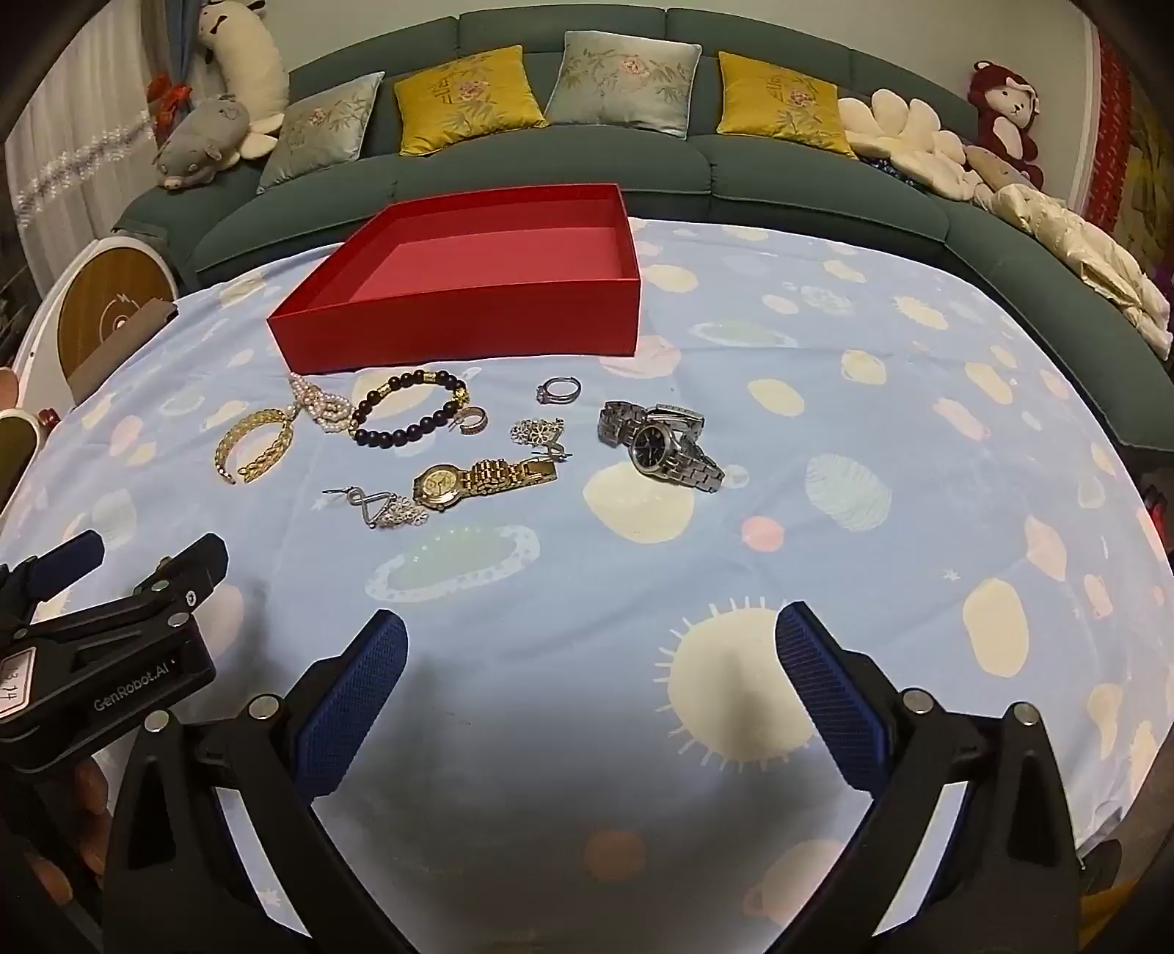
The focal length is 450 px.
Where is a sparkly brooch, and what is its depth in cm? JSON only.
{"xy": [538, 434], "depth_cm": 22.0}
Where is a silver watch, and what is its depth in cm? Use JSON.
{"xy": [660, 445], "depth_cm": 19.7}
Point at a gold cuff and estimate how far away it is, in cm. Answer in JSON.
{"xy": [254, 445], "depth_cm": 22.4}
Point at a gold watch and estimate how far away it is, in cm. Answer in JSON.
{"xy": [481, 481], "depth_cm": 19.7}
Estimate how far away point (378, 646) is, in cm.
9.1
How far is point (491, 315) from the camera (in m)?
0.24
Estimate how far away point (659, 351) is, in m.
0.27
